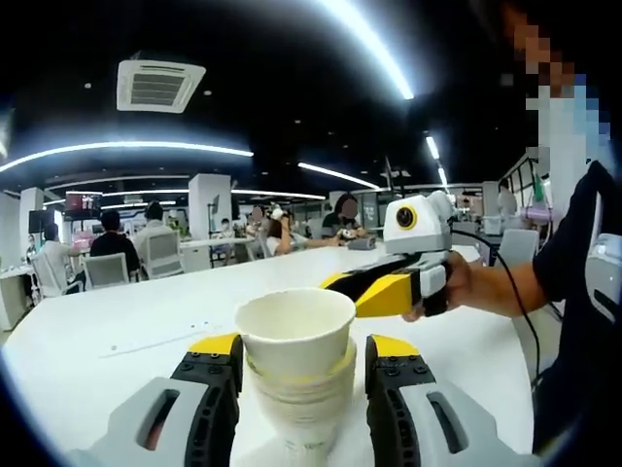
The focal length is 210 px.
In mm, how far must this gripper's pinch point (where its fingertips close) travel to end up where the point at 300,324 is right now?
10

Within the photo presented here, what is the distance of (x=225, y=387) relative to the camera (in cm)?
6.1

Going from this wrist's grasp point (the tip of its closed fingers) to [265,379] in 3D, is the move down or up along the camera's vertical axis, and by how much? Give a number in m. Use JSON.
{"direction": "down", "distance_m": 0.021}

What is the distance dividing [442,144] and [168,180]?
23.724ft

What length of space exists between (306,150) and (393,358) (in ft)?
15.036

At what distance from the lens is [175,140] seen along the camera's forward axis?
280.4 centimetres

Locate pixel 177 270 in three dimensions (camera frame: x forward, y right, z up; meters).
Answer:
(2.035, -1.514, -0.307)

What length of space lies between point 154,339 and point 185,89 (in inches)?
95.75

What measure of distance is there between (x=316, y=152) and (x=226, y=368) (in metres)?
4.715

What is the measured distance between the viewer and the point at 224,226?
4.304m

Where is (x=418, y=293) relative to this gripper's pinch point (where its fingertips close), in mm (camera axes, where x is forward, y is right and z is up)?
(19, 89, 12)

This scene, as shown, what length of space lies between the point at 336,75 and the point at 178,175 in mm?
5031

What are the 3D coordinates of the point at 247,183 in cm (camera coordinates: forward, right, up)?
(538.6, -168.7, 168.9)

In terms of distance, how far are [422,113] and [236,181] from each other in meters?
4.887

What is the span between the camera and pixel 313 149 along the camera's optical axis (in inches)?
162.67

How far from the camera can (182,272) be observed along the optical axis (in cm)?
208.0

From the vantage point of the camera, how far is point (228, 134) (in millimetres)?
3091

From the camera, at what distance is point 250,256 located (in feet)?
10.599

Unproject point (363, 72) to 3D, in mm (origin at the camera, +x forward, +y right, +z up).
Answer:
(1690, 640, 1970)

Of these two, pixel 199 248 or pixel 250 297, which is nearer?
pixel 250 297

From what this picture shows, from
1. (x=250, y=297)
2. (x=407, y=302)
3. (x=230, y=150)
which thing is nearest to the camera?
(x=407, y=302)

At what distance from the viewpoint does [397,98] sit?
213.7cm

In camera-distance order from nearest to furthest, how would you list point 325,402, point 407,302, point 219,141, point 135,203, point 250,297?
1. point 325,402
2. point 407,302
3. point 250,297
4. point 219,141
5. point 135,203

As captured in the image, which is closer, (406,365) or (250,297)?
(406,365)

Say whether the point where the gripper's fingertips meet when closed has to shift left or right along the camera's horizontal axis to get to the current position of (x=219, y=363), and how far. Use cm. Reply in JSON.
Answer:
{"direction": "left", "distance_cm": 3.7}

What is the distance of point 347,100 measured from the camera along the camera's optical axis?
7.659 ft

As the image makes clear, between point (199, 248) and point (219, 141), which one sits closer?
point (199, 248)
